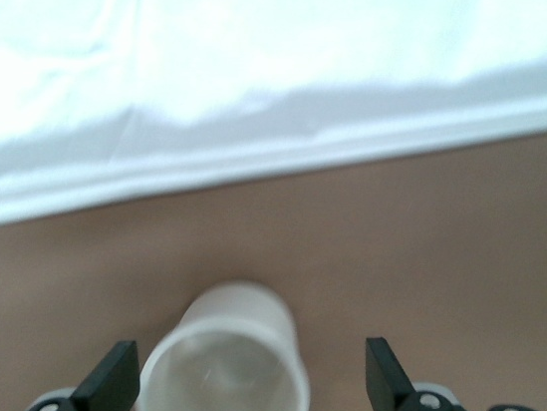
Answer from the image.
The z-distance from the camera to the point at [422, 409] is 10 cm.
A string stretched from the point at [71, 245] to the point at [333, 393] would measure 23 cm.
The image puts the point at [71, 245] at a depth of 29 cm.
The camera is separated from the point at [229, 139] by 28 cm.
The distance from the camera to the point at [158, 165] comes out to 29 cm.
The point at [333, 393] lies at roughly 30 cm from the camera.
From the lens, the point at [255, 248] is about 29 cm away.
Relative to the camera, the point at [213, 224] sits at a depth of 29 cm.
